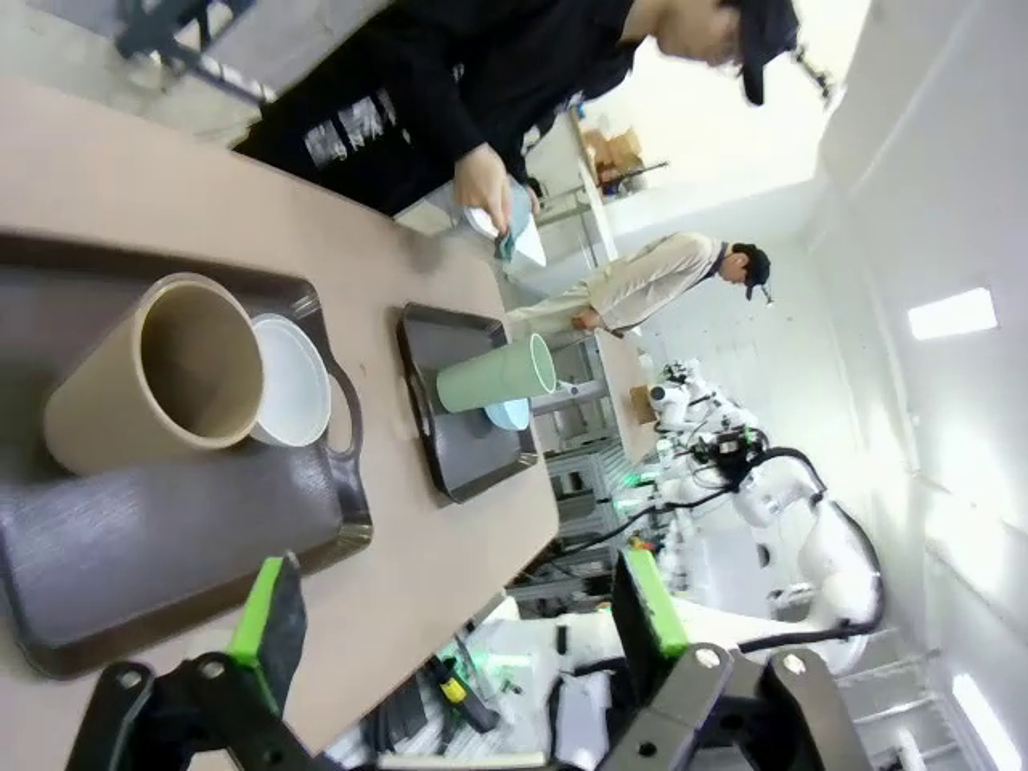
If a robot cleared objects in order of distance from the camera, nearest first, would the green tumbler at (x=516, y=370) be cleared before the beige tumbler at (x=169, y=386)?
Options: no | yes
no

If you stood behind the camera looking the way it points, which hand would be on the side of the beige tumbler at (x=169, y=386): left or right?
Options: left | right
left

To get the tray at (x=119, y=558) centred in the shot as soon as possible, should the camera turn left or right?
Options: right | left
left

Between the claim that the green tumbler at (x=516, y=370) is further left than the beige tumbler at (x=169, y=386) and the claim that the beige tumbler at (x=169, y=386) is further left than the green tumbler at (x=516, y=370), which is correct, the second claim or the first claim?
Options: the first claim | the second claim
the second claim

Pulled directly away from the camera, would the green tumbler at (x=516, y=370) lead the way ahead of the beige tumbler at (x=169, y=386)?
Options: yes | no
yes

